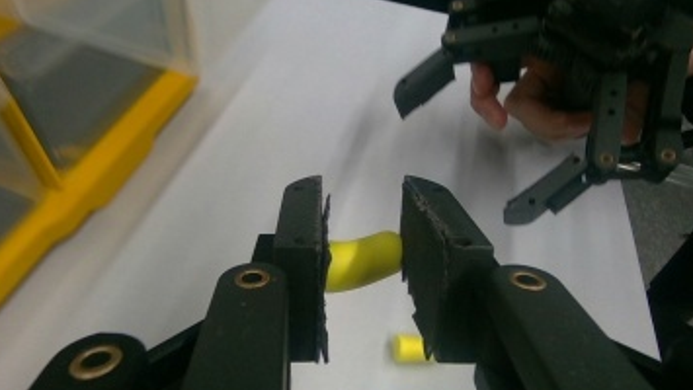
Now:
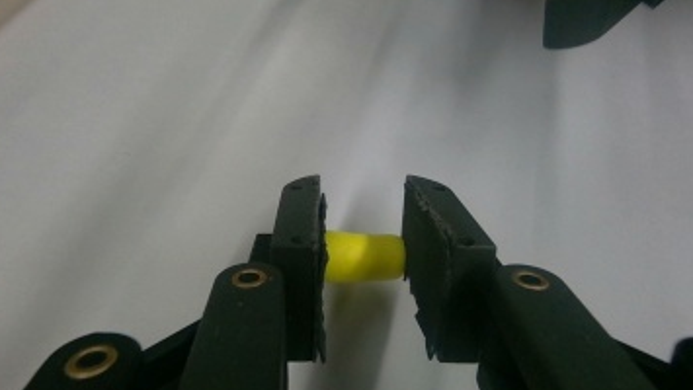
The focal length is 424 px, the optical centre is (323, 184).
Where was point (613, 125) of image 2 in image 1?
[553, 260]
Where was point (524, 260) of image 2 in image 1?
hidden
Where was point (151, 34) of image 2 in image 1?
[263, 190]
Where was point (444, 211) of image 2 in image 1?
on the gripper
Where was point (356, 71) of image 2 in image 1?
[395, 220]
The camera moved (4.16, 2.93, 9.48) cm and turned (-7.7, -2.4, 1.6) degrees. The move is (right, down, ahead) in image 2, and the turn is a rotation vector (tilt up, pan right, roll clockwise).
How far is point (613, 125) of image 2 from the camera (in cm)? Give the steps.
Match in image 1: (553, 260)
Lens distortion: small
Corrected for the turn = (553, 260) rotated by (7.7, 2.4, -1.6) degrees = (574, 197)
Shift in y = 197 - 125 = 72 px
Pixels from centre = 197 - 184 = 13 px
Depth = (focal length · move down - pixels from centre · move ahead) / shift = (424 · 2.93 - 13 · 9.48) / 72 = (1242.32 - 123.24) / 72 = 1119.08 / 72 = 15.5 cm
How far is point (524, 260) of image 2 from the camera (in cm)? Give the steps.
Match in image 1: hidden, so can't triangulate
Depth by eye ≈ 12.2 cm
